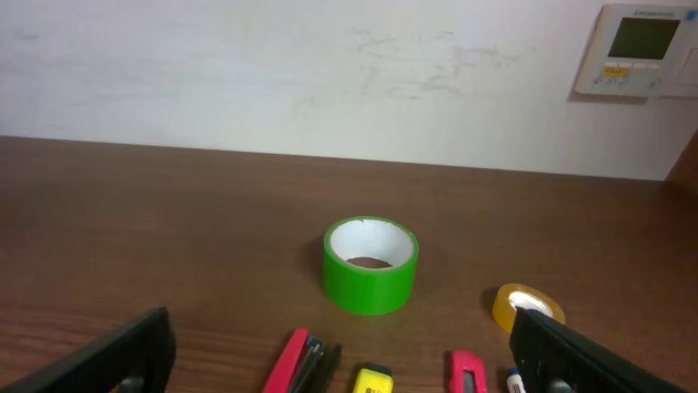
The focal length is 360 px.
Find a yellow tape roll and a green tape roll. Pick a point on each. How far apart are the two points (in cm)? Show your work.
Yellow tape roll: pixel (517, 295), depth ≈ 32.5 cm
Green tape roll: pixel (369, 290), depth ≈ 30.3 cm
Gap in the image plane ≈ 13.9 cm
Depth gap = 32.5 − 30.3 = 2.2 cm
Total distance = √(gap in the image plane² + depth gap²) = √(13.9² + 2.2²) = 14.1 cm
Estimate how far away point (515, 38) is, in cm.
52.8
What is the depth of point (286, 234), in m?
0.424
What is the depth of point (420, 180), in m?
0.573
